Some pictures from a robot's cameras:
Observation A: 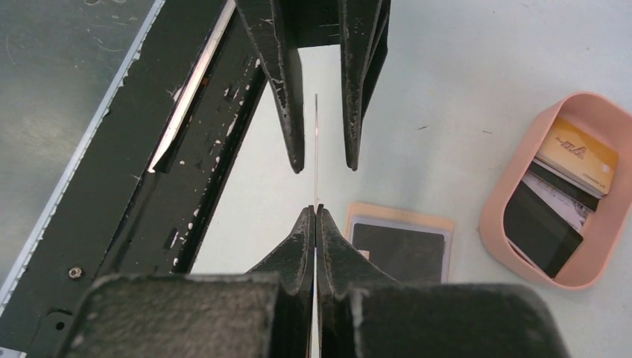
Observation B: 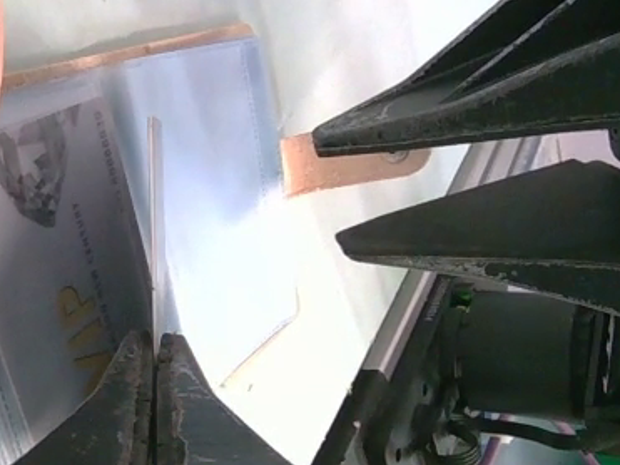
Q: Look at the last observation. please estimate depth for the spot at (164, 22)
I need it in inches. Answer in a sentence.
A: The distance between the lens and the spot at (164, 22) is 8 inches.
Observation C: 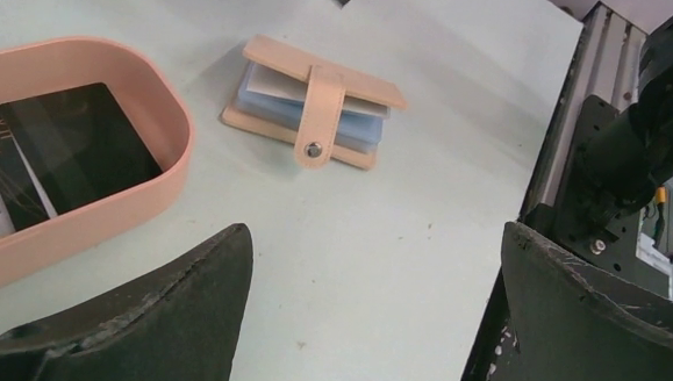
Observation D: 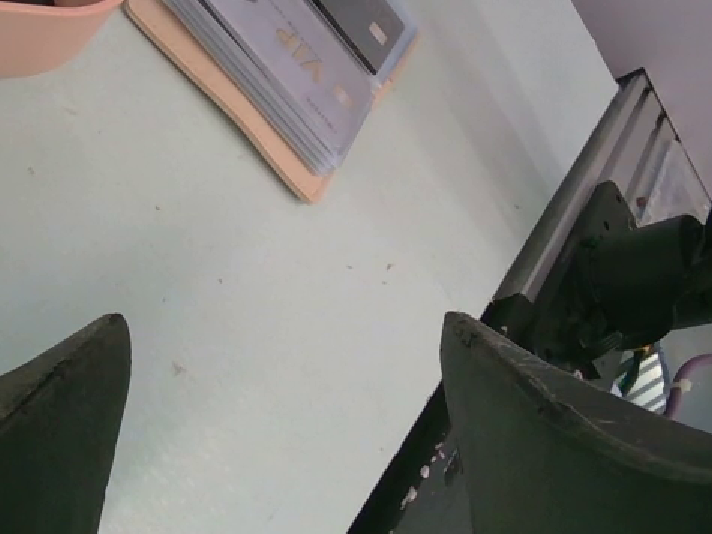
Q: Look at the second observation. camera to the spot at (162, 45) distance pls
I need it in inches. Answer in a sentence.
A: Seen from the camera, the spot at (162, 45) lies at a depth of 8 inches.
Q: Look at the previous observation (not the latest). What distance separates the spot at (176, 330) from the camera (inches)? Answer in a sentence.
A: The camera sees the spot at (176, 330) at a depth of 4 inches.
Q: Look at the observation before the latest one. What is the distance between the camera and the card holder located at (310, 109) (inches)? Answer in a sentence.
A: The distance from the camera to the card holder located at (310, 109) is 11 inches.
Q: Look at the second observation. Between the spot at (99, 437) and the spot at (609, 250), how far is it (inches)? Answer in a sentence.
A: In the real scene, the spot at (609, 250) and the spot at (99, 437) are separated by 5 inches, point to point.
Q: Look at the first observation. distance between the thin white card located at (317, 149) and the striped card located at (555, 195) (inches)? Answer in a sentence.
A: Going straight from the thin white card located at (317, 149) to the striped card located at (555, 195) covers 9 inches.
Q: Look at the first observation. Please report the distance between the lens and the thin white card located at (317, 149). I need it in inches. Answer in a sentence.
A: The picture puts the thin white card located at (317, 149) at a depth of 13 inches.
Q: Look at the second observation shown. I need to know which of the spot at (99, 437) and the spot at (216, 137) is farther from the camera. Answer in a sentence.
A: Of the spot at (99, 437) and the spot at (216, 137), the more distant from the viewpoint is the spot at (216, 137).
